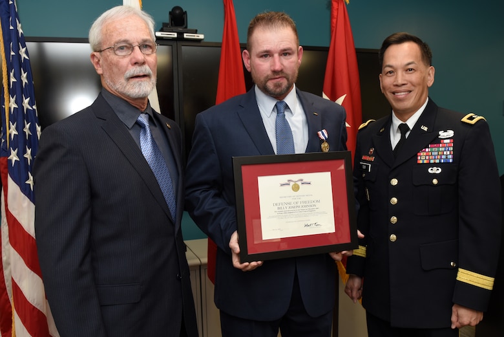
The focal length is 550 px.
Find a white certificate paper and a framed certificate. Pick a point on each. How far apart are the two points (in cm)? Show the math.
White certificate paper: at (296, 205), depth ≈ 162.3 cm
Framed certificate: at (294, 205), depth ≈ 162.2 cm
Offset in the image plane ≈ 0.4 cm
Depth offset = 162.3 - 162.2 = 0.1 cm
Total distance = √(offset in the image plane² + depth offset²) = √(0.4² + 0.1²) = 0.4 cm
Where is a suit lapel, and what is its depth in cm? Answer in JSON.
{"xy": [128, 147], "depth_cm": 155.3}
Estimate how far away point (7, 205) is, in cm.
213.8
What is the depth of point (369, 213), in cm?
192.3
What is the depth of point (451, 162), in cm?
176.1
